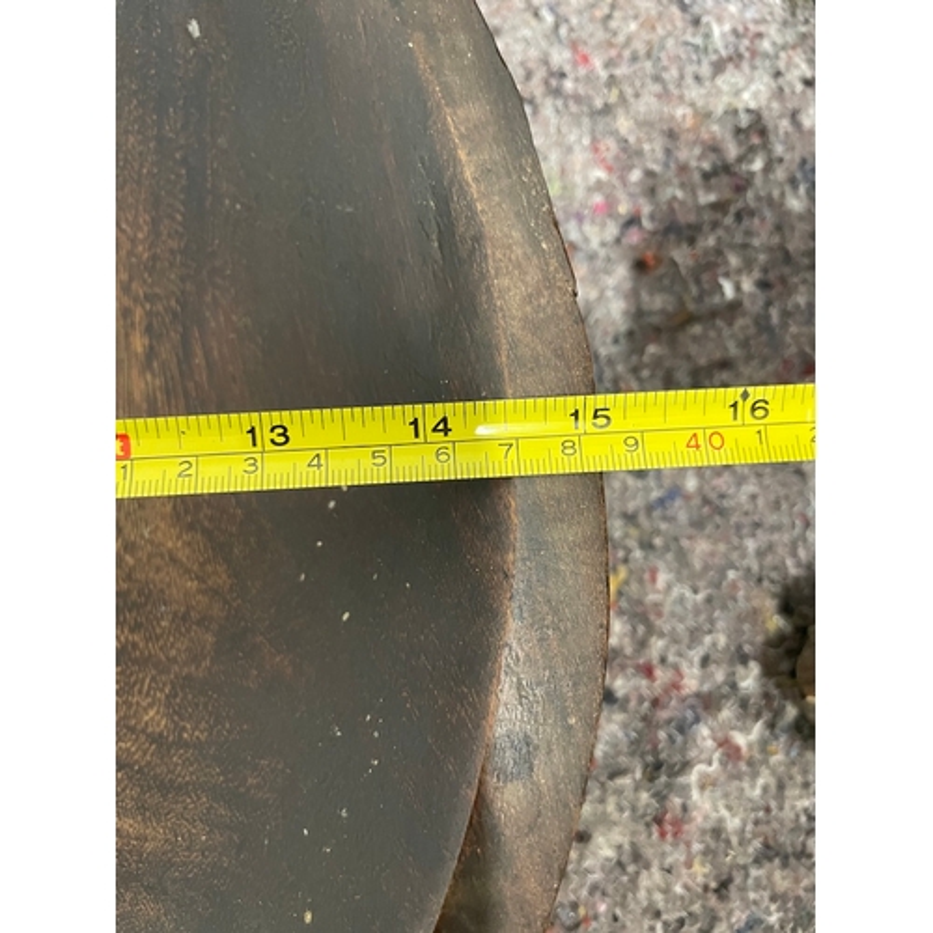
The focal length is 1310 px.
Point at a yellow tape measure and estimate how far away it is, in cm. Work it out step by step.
Location: (463, 441)
Edge pixels: (116, 458), (810, 418)
Size in the image = sqrt((810 - 116)^2 + (458 - 418)^2) = 695 px
Actual size: about 11.0 cm
Distance from the camera = focal length * actual size / size in the image = 1310 * 11.0 / 695 = 20.7 cm
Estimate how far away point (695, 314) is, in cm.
22.3
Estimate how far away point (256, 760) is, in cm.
20.4
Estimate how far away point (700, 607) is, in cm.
22.8
